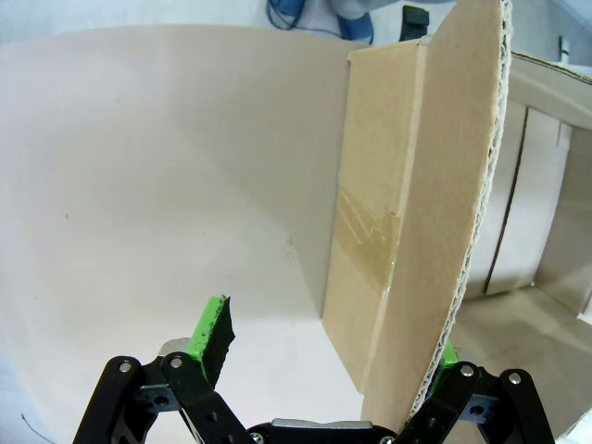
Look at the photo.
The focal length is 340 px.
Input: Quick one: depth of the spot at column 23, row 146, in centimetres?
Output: about 20.4 cm
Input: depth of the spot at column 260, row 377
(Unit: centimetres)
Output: about 34.5 cm
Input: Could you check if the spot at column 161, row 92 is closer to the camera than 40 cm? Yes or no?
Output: yes
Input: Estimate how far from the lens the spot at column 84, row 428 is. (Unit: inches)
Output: about 2.6 in
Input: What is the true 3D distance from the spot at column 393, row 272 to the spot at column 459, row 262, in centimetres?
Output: about 8.5 cm
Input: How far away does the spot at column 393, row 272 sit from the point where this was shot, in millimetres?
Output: about 189 mm
